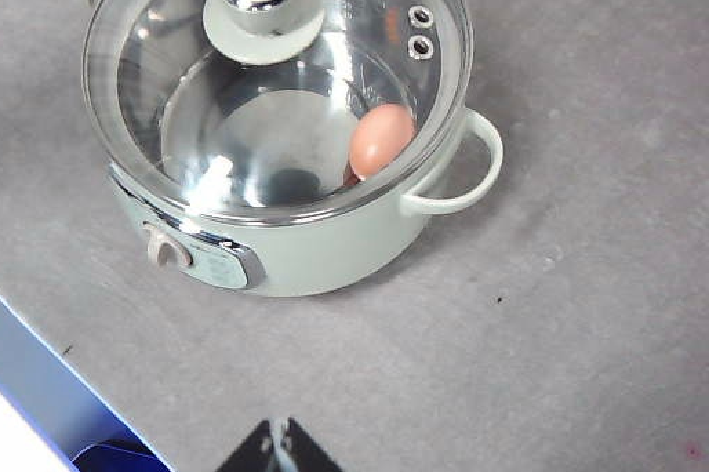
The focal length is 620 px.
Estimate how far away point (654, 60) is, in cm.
52.0
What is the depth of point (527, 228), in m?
0.48
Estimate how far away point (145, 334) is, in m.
0.48
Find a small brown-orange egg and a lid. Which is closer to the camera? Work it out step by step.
Small brown-orange egg: pixel (385, 130), depth ≈ 43.2 cm
Lid: pixel (235, 131), depth ≈ 51.0 cm
Compare the depths: 43.2 < 51.0
Answer: small brown-orange egg
